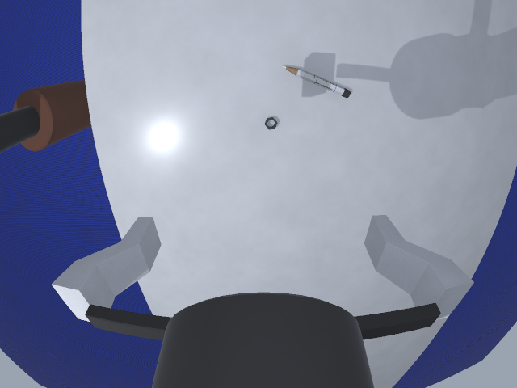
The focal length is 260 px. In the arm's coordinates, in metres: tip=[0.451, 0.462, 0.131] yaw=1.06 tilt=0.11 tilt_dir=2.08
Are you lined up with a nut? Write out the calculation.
Nut: pixel (272, 127)
Where the gripper would land: (252, 135)
Error right in the image ≈ 0.024 m
Error up in the image ≈ 0.011 m
Image right, in the arm's axes = (cos(yaw), sin(yaw)) = (cos(1.06), sin(1.06)) = (0.489, 0.872)
Image up, in the arm's axes = (-sin(yaw), cos(yaw)) = (-0.872, 0.489)
Move = error right × image right + error up × image up = 0.024 × (0.489, 0.872) + 0.011 × (-0.872, 0.489) = (0.002, 0.026) m
Target = tip + move = (0.451, 0.462) + (0.002, 0.026) = (0.453, 0.488) m
Length of the move = √(0.002² + 0.026²) = 0.026 m
Lined up (within 0.02 m)? 0.026 ≥ 0.02, so no
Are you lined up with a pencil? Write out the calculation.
Pencil: pixel (319, 81)
Where the gripper would land: (252, 135)
Error right in the image ≈ 0.075 m
Error up in the image ≈ 0.066 m
Image right, in the arm's axes = (cos(yaw), sin(yaw)) = (cos(1.06), sin(1.06)) = (0.489, 0.872)
Image up, in the arm's axes = (-sin(yaw), cos(yaw)) = (-0.872, 0.489)
Move = error right × image right + error up × image up = 0.075 × (0.489, 0.872) + 0.066 × (-0.872, 0.489) = (-0.021, 0.098) m
Target = tip + move = (0.451, 0.462) + (-0.021, 0.098) = (0.430, 0.560) m
Length of the move = √((-0.021)² + 0.098²) = 0.100 m
Lined up (within 0.02 m)? 0.100 ≥ 0.02, so no
